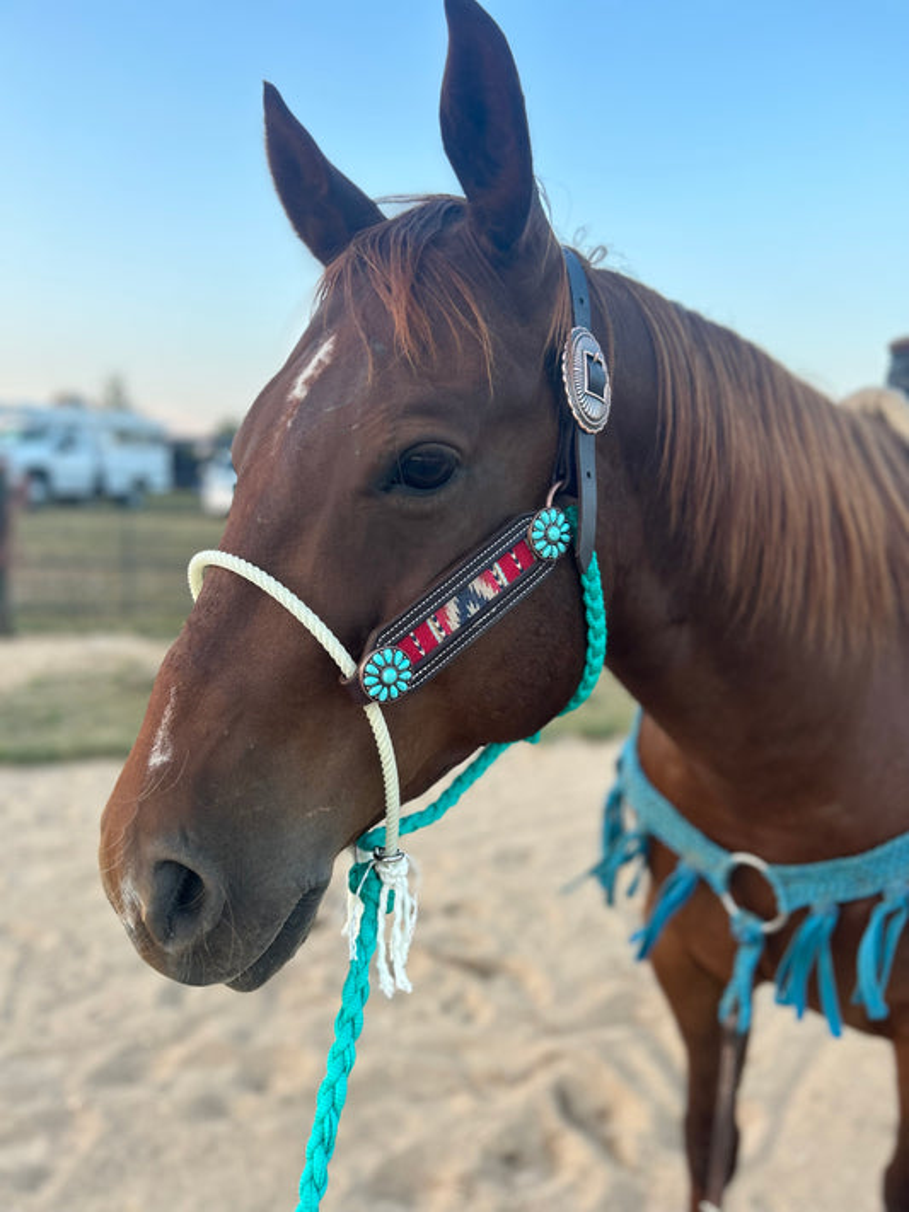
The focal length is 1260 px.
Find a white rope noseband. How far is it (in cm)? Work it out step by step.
Location: (389, 851)
Endpoints: (239, 558), (410, 991)
Apparent span = √((410 - 239)² + (991 - 558)²) = 466 px
Real span ≈ 30.0 cm
Distance from the camera = focal length × real span / apparent span = 1260 × 30.0 / 466 = 81.1 cm
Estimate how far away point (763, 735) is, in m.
0.958
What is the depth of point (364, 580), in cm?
77.1
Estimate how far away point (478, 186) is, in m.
0.806
